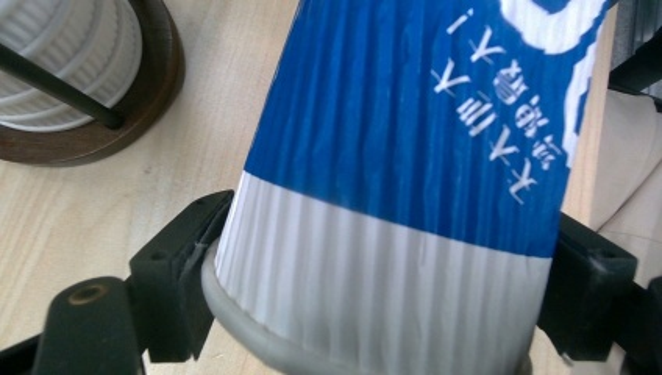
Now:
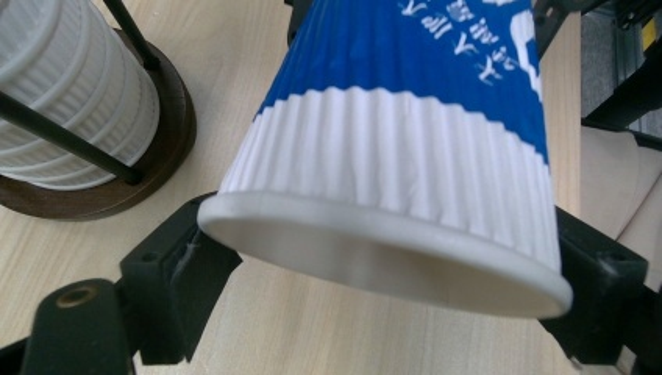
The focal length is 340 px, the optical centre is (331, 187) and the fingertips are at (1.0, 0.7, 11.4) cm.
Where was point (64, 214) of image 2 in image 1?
[37, 159]
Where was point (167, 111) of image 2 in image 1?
[151, 45]
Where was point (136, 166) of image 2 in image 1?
[117, 108]
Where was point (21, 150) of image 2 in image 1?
out of view
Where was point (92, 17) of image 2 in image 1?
out of view
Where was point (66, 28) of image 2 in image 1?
out of view
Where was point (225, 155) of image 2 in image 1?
[218, 100]
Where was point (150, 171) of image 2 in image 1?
[133, 114]
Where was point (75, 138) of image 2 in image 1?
[39, 70]
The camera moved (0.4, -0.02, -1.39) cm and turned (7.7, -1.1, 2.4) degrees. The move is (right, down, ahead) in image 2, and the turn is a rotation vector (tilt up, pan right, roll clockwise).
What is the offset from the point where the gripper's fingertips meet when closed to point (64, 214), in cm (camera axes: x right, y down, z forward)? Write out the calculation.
Match in image 1: (37, 159)
Lens distortion: small
With the camera's turn undone = (37, 159) rotated by (-7.7, 1.1, -2.4) degrees = (48, 217)
Disparity in x = 48 - 64 = -16 px
Pixels from centre = 48 - 331 = -283 px
Depth = (focal length * move right - pixels from centre * move ahead) / disparity = (340 * 0.4 - (-283) * (-1.39)) / (-16) = (136 - 393.37) / (-16) = -257.37 / (-16) = 16.1 cm
Right of the camera ~ -12.8 cm
Down from the camera ~ 1.3 cm
Offset = (right, down, depth) - fingertips = (-12.8, 1.3, 16.1) - (1.0, 0.7, 11.4) = (-13.8, 0.6, 4.7) cm
Between the fingers? no
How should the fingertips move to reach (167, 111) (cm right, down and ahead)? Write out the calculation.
Match in image 1: (151, 45)
Lens distortion: small
With the camera's turn undone = (151, 45) rotated by (-7.7, 1.1, -2.4) degrees = (162, 104)
Disparity in y = 104 - 111 = -7 px, too small to triangulate
Depth by eye ~ 18.0 cm
Right of the camera = (x - centre x) * depth / focal length = (167 - 331) * 18.0 / 340 = -8.7 cm
Down from the camera = (y - centre y) * depth / focal length = (111 - 187) * 18.0 / 340 = -4.0 cm
Offset = (right, down, depth) - fingertips = (-8.7, -4.0, 18.0) - (1.0, 0.7, 11.4) = (-9.7, -4.7, 6.6) cm
Between the fingers? no
